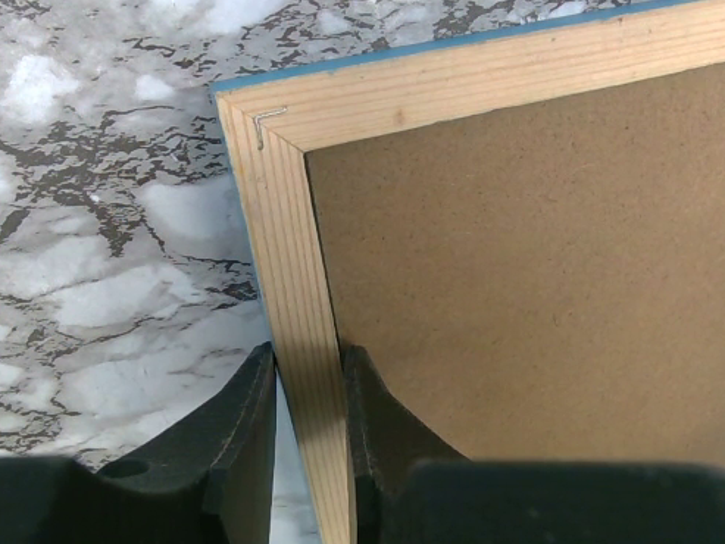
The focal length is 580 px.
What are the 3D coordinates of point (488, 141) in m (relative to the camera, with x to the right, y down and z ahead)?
(0.030, -0.030, 0.137)

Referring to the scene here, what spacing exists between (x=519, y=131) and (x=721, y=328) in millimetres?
99

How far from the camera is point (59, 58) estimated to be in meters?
0.12

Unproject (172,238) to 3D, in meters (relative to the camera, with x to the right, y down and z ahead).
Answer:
(-0.045, -0.008, 0.136)

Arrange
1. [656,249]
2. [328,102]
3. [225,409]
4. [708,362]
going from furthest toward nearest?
[708,362] → [656,249] → [328,102] → [225,409]

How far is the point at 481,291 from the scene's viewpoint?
152 millimetres

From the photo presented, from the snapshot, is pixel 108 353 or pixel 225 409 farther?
pixel 108 353

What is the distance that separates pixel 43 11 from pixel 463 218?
0.10 meters

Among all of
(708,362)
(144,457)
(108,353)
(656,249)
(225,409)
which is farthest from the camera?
(708,362)

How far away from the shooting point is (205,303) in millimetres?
144

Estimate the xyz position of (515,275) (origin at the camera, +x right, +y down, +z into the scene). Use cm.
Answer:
(4.0, 0.1, 15.3)

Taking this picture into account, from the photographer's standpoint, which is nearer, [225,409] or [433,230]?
[225,409]

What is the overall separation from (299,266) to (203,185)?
0.097ft

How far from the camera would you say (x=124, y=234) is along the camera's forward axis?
0.13 meters

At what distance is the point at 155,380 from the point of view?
0.15m

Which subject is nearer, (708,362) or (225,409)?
(225,409)

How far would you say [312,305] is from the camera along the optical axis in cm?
13.4

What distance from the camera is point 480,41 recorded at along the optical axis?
0.12m

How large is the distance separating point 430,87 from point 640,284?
87 millimetres

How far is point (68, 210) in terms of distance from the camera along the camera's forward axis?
0.13 metres

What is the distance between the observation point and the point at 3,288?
0.422ft

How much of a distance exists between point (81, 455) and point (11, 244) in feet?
0.20

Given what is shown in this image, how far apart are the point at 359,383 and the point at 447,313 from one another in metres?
0.05
